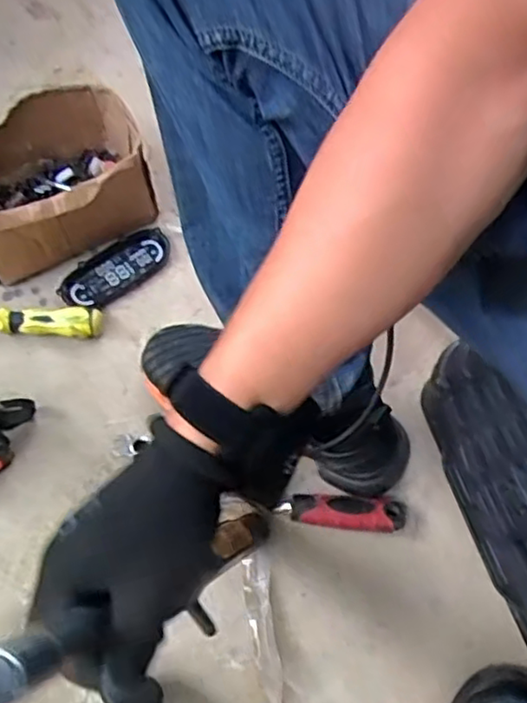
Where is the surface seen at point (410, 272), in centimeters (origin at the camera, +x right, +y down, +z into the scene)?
(7.1, -3.8, 31.7)

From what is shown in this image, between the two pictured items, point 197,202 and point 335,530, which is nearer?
point 197,202

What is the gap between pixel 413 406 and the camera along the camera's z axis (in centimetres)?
66.6

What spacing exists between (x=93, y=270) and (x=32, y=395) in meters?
0.156

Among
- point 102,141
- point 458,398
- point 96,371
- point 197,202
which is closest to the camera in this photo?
point 197,202

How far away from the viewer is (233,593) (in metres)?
0.577

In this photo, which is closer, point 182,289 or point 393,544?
point 393,544

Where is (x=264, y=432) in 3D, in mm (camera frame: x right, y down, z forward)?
(1, 40, 324)

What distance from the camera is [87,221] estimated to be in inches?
27.23

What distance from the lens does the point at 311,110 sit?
1.212 ft

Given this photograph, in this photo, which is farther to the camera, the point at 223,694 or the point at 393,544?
the point at 393,544

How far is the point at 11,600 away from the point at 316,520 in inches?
11.25

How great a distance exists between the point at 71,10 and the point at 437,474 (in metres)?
0.773

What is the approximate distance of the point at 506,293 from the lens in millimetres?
371

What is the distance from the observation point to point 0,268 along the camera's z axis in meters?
0.702

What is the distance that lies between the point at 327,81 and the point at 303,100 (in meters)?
0.015

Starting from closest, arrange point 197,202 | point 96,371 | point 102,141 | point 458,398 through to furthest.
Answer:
point 197,202 → point 458,398 → point 96,371 → point 102,141

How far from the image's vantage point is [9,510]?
2.002 ft

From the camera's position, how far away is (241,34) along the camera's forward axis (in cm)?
35.7

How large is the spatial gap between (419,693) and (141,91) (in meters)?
0.772

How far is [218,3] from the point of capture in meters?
0.353

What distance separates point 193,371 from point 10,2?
31.96 inches

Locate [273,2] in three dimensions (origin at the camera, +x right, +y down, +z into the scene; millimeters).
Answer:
(5, -178, 348)
